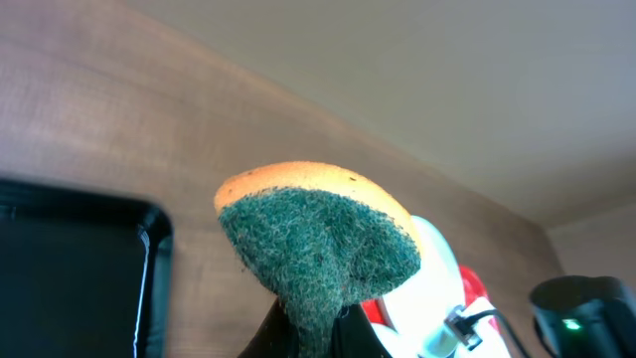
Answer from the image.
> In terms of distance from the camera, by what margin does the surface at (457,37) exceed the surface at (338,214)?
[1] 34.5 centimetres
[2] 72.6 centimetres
1
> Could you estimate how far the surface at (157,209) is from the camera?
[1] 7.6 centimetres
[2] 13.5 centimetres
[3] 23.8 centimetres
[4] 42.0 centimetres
3
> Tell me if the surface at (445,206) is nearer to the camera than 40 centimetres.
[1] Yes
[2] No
2
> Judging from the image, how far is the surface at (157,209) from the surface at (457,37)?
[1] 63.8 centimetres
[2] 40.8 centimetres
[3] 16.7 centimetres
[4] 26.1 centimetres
2
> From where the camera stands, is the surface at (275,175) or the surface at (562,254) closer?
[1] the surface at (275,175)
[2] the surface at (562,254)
1
